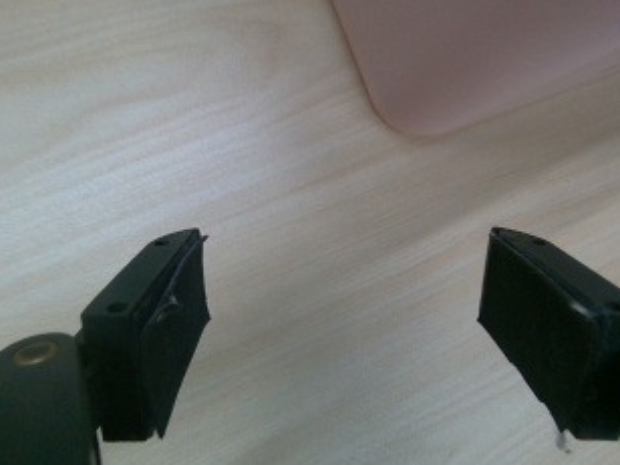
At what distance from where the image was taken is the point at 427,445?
17.7 cm

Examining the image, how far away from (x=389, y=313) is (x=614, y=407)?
0.345 feet

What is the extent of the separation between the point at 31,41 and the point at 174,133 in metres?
0.06

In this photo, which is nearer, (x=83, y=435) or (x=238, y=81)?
(x=83, y=435)

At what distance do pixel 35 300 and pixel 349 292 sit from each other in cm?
11.0

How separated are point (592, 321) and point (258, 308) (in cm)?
11.3

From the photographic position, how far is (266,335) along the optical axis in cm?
16.1

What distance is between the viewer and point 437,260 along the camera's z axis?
0.18 metres

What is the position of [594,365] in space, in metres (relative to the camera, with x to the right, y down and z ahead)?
(0.045, 0.021, 0.069)

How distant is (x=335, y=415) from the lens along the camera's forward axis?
0.549ft

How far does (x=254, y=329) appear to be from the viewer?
16.0 cm

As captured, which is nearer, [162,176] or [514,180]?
[162,176]

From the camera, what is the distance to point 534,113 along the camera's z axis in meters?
0.20

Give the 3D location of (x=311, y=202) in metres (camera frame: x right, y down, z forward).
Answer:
(0.000, -0.012, 0.168)

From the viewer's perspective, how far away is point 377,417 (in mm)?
172

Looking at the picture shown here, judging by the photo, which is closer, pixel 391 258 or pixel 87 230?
pixel 87 230

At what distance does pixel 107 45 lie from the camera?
0.15 m
